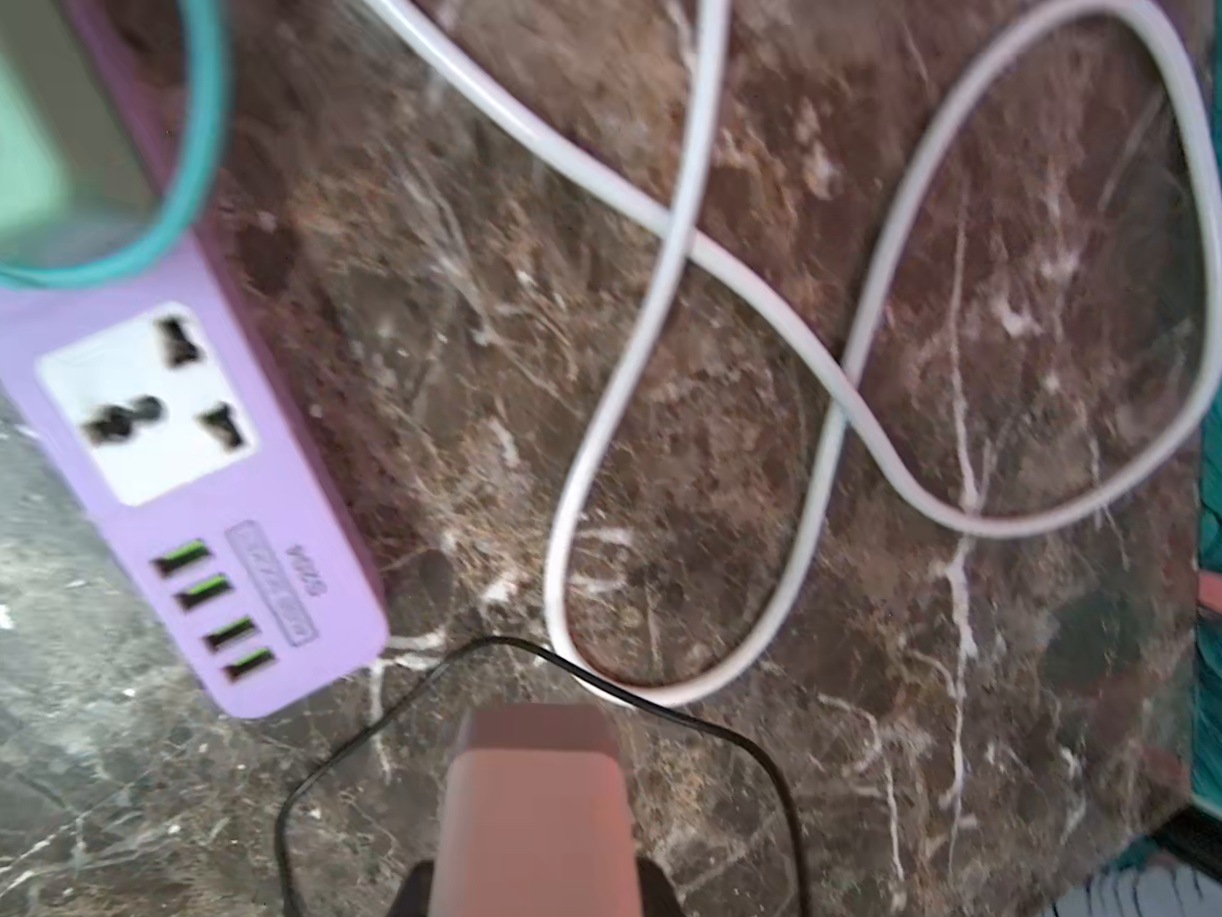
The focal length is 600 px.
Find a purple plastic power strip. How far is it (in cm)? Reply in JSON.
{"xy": [268, 521], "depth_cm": 15.0}
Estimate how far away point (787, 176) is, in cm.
19.3
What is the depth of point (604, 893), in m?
0.070
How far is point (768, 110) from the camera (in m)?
0.185
